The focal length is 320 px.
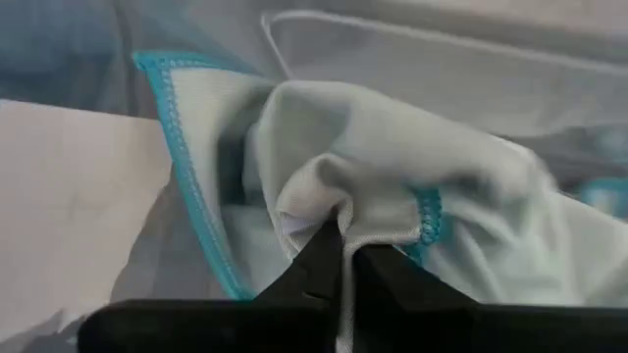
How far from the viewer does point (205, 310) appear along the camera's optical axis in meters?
0.034

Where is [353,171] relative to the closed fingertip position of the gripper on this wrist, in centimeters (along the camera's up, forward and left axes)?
(2.1, -0.8, -0.2)

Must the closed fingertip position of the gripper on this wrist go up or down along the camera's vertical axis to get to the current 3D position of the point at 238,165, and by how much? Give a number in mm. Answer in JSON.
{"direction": "up", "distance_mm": 24}

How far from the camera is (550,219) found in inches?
5.03

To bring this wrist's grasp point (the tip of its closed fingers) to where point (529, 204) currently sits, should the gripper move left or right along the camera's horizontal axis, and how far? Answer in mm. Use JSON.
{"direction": "right", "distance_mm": 67}

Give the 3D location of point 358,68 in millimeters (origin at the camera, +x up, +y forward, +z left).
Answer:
(56, 160, -22)

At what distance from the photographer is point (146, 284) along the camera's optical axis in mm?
189

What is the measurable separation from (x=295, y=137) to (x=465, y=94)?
94mm

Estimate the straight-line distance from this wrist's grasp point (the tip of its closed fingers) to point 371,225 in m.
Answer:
0.012

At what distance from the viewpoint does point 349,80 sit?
16.1 cm

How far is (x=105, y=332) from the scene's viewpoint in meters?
0.035

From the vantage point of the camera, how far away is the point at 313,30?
0.528 ft

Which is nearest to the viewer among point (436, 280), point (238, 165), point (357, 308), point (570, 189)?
point (436, 280)

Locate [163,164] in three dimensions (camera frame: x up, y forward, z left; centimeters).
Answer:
(0.8, 17.7, 8.6)

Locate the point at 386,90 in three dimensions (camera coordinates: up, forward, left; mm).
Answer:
(44, 160, -35)

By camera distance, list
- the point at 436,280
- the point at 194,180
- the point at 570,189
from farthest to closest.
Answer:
the point at 570,189, the point at 194,180, the point at 436,280

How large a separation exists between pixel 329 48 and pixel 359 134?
0.261ft

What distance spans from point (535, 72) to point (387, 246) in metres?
0.128

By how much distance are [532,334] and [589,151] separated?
16.0 cm

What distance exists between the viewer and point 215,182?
0.115 meters

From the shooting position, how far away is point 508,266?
11.9 centimetres

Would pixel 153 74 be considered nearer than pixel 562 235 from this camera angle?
Yes

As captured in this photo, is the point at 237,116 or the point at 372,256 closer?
the point at 372,256

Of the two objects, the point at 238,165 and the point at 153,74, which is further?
the point at 238,165

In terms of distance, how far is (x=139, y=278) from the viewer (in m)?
0.190

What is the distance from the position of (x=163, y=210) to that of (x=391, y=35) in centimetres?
15.5

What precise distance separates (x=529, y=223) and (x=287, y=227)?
0.089 metres
